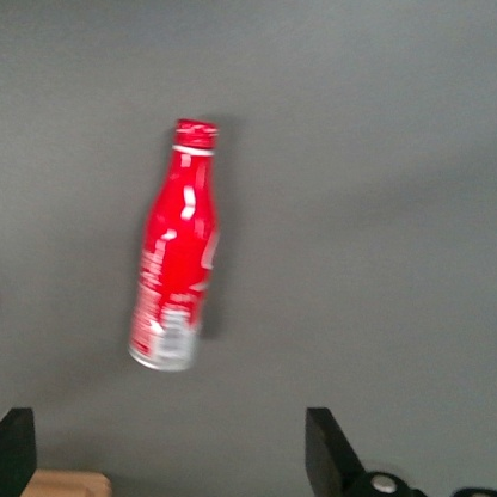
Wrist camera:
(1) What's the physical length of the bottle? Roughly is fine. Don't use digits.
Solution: eight inches
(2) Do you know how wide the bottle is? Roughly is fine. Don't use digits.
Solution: two inches
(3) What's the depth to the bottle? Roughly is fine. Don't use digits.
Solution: thirteen inches
